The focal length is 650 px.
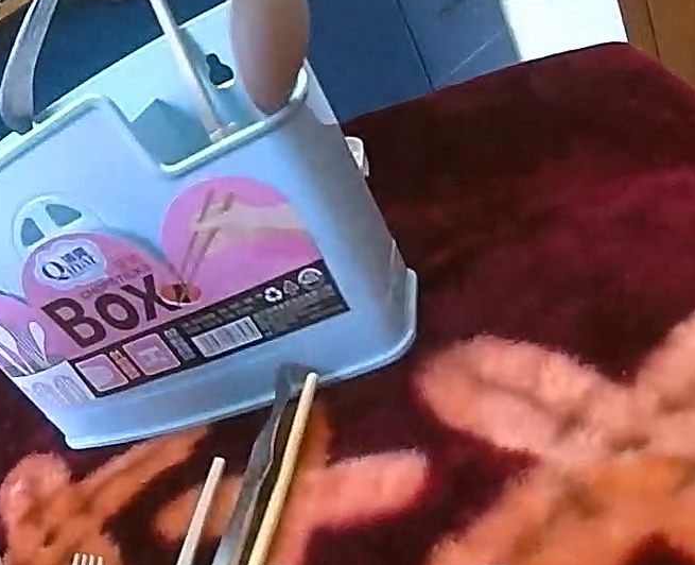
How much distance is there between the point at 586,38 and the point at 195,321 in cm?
149.7

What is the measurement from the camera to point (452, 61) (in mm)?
1360

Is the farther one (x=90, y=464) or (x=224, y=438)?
(x=90, y=464)

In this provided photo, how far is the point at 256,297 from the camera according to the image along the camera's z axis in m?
0.236

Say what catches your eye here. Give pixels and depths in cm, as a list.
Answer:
- chopsticks (270, 526): 19.5 cm
- spoon (270, 16): 16.7 cm

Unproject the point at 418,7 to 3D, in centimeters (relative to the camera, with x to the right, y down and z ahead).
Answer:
(13.7, -57.2, 125.4)

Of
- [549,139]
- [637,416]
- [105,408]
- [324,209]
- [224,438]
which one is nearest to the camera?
[637,416]

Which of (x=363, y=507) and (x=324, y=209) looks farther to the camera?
(x=324, y=209)

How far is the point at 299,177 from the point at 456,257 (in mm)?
102

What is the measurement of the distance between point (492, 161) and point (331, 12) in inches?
33.39

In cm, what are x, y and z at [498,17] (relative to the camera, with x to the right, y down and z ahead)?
(35.4, -66.6, 148.4)

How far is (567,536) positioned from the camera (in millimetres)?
153

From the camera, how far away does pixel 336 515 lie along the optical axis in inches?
7.59

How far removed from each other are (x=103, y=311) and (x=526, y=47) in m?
1.551

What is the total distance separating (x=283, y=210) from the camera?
0.217 m

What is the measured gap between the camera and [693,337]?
196mm

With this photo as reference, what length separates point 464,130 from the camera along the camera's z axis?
397 millimetres

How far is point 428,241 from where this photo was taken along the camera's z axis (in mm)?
309
